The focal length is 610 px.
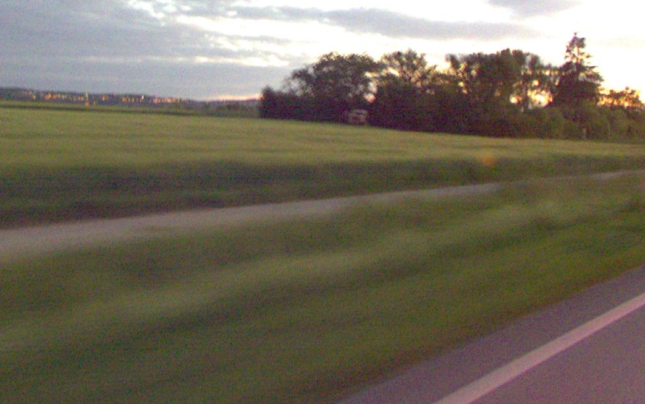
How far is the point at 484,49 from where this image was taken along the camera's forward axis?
245 feet

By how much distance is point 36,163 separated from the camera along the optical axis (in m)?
13.2

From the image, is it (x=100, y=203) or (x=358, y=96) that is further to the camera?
(x=358, y=96)

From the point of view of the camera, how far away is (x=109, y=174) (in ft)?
45.8

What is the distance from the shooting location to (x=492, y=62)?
245 feet

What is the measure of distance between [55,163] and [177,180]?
2.95m

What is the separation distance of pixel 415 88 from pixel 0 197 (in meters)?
66.7

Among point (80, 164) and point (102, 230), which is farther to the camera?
point (80, 164)

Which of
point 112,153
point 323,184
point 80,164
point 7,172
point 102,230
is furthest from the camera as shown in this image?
point 323,184

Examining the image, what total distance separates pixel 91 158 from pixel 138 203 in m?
3.49

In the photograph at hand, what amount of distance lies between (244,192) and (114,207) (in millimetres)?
3914

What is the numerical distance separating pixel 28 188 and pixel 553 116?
7875cm

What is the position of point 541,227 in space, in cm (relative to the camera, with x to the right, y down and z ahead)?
(374, 39, 1156)

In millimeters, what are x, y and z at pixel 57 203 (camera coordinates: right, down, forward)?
(-5440, 61, 12070)

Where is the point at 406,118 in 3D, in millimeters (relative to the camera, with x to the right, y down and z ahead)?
(9718, -9512, 73988)

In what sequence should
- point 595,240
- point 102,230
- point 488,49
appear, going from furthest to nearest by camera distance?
point 488,49
point 102,230
point 595,240

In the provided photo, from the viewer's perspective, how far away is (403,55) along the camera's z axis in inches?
3039

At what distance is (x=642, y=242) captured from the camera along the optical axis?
9.86 m

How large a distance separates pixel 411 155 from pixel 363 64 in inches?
2027

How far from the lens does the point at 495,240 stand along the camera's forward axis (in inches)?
390

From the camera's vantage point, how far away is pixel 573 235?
10.5 m

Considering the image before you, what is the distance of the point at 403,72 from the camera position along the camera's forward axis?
253 ft

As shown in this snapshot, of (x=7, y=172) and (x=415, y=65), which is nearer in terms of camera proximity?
(x=7, y=172)
